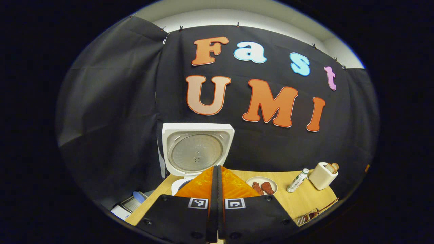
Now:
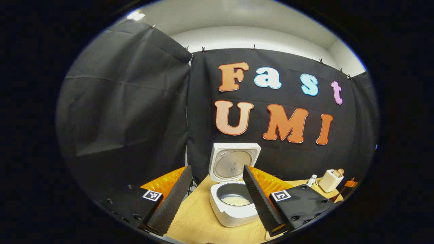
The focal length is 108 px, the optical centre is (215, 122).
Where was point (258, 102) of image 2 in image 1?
[237, 77]
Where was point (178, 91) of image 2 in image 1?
[147, 69]
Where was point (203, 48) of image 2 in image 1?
[181, 27]
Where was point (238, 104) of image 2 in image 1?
[213, 78]
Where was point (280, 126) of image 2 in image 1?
[264, 106]
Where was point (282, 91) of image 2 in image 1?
[267, 67]
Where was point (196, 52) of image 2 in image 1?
[173, 31]
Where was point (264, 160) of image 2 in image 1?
[244, 146]
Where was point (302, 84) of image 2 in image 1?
[291, 62]
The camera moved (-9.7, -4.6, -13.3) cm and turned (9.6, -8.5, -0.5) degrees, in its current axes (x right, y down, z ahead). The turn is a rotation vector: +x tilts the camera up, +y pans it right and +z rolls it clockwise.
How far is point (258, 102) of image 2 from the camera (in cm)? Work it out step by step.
Same point in image 1: (237, 77)
Lens distortion: too large to triangulate
Estimated depth ≈ 81.5 cm
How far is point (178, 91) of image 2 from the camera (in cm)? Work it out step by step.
Same point in image 1: (147, 69)
Lens distortion: too large to triangulate
Estimated depth ≈ 90.4 cm
